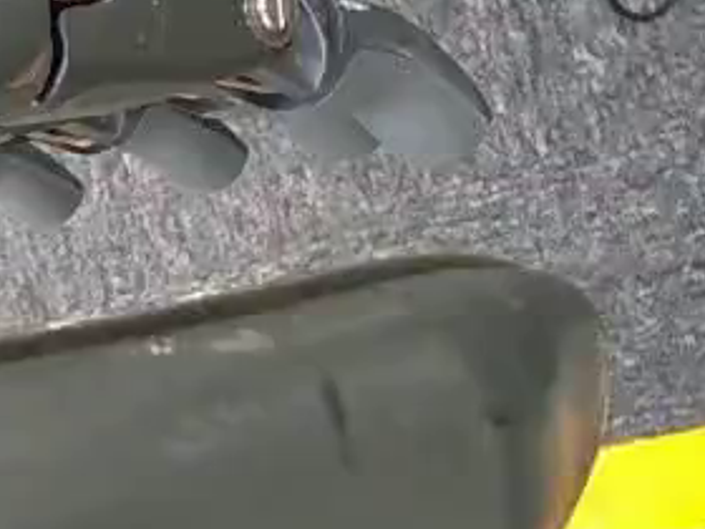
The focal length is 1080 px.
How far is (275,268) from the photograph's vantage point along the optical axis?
2.225ft

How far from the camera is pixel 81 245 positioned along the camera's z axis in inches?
28.99

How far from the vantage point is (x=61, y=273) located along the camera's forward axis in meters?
0.744

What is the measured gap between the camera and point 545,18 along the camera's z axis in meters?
0.614

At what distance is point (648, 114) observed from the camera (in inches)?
23.45

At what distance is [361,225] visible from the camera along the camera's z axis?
65.6 centimetres

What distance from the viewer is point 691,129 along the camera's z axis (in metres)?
0.589

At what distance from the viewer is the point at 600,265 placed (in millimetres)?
607

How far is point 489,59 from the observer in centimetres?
62.5
